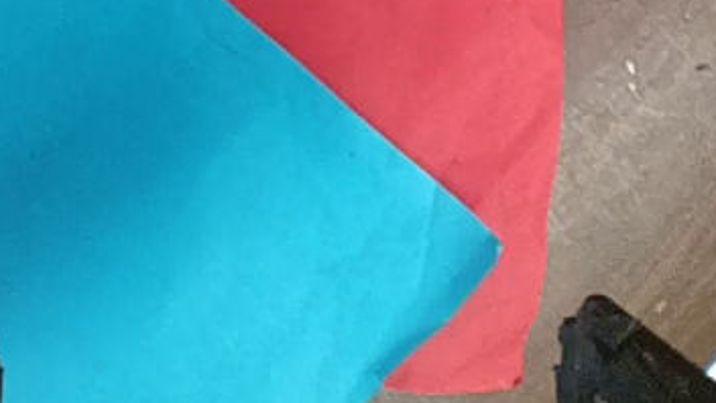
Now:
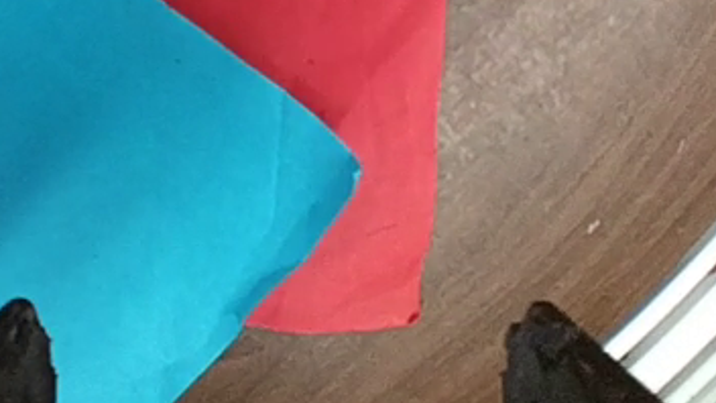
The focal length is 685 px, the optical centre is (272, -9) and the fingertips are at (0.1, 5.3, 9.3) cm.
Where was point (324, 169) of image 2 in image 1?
[467, 248]
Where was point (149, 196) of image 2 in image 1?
[310, 268]
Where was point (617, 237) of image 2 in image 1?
[679, 316]
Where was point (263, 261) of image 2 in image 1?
[405, 327]
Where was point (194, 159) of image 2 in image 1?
[355, 238]
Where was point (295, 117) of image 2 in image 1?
[445, 204]
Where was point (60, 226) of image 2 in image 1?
[221, 288]
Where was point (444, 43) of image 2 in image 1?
[558, 151]
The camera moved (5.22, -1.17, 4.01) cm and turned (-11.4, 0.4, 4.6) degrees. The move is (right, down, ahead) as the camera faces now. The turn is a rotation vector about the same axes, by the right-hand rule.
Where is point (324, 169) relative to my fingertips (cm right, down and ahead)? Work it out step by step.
Match in image 1: (467, 248)
Lens distortion: too large to triangulate
Depth by eye ≈ 17.9 cm
Right of the camera ≈ 1.4 cm
Down from the camera ≈ 4.8 cm
Offset = (right, down, depth) - fingertips = (1.4, 4.8, 17.9) - (0.1, 5.3, 9.3) = (1.3, -0.5, 8.6) cm
Between the fingers? no
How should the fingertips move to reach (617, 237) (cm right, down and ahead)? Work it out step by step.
Match in image 1: (679, 316)
Lens distortion: too large to triangulate
Depth by eye ≈ 19.7 cm
Right of the camera ≈ 11.4 cm
Down from the camera ≈ 8.1 cm
Offset = (right, down, depth) - fingertips = (11.4, 8.1, 19.7) - (0.1, 5.3, 9.3) = (11.3, 2.8, 10.4) cm
Between the fingers? no
